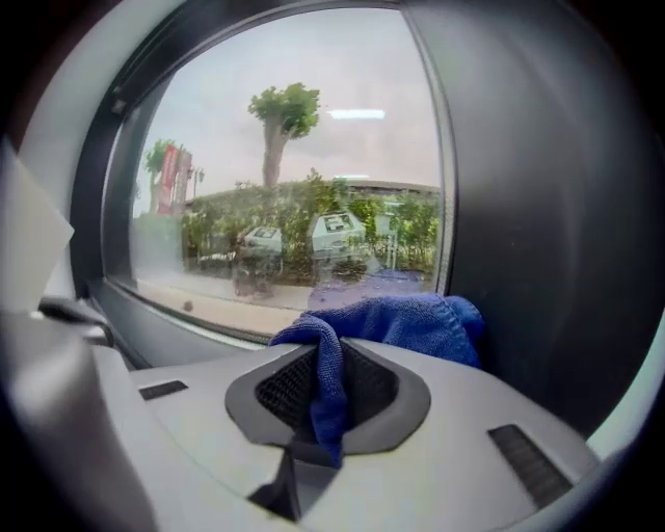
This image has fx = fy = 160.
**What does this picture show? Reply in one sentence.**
A blue cloth lies by a window, draped over a grey and black device in the foreground, with a tree and greenery visible outside.

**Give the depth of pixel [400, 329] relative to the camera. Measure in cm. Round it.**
9

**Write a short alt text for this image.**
Wide-angle view of a blue cloth beside a window looking out on greenery.

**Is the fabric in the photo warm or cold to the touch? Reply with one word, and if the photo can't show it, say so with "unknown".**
Unknown

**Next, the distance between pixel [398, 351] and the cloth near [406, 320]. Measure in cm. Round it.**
2

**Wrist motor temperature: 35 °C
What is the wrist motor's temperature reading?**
35 °C

